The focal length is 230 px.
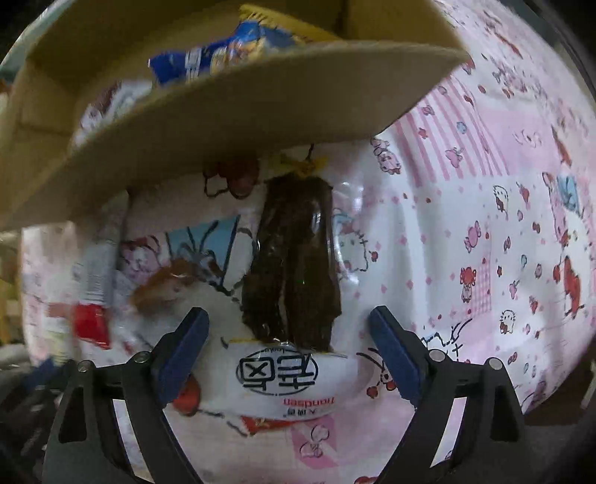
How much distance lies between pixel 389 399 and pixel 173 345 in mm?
116

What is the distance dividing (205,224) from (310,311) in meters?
0.079

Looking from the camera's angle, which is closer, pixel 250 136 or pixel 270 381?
pixel 250 136

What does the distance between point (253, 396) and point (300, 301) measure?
67 millimetres

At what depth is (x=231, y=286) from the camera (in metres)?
0.123

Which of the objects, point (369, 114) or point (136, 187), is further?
point (136, 187)

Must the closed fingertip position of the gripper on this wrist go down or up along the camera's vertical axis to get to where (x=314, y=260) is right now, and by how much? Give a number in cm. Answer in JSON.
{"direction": "up", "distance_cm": 3.0}

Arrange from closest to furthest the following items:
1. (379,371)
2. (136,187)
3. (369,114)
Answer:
(369,114) < (379,371) < (136,187)

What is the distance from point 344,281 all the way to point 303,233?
0.106ft

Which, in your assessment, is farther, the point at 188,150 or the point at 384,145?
the point at 384,145

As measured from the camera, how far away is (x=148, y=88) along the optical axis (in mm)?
121

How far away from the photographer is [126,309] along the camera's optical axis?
11.6cm

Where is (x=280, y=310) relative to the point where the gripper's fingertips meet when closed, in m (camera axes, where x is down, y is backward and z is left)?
(-0.004, 0.014, 0.006)

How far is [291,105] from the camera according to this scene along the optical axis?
0.214ft

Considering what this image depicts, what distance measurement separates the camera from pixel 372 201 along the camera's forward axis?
11.8 centimetres

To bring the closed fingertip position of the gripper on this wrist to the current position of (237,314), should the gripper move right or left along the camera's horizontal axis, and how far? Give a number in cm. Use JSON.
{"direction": "left", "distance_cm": 2.9}

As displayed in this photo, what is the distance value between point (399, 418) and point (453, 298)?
0.079 meters

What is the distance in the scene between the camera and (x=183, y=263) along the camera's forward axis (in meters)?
0.130

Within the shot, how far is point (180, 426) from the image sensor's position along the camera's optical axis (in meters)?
0.112

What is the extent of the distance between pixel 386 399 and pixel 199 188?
6.68 inches

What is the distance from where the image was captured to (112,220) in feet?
0.410

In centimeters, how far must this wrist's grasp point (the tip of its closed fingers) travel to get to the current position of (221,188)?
8.4

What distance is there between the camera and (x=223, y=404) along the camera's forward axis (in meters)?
0.114

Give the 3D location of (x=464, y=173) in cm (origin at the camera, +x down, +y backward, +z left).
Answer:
(-4.5, -10.4, -10.7)

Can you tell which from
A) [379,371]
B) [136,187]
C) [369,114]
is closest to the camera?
[369,114]

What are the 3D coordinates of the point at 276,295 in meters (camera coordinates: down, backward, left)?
(0.025, -0.116, 0.006)

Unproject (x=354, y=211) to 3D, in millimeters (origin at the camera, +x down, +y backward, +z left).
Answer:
(-20, -119, -35)
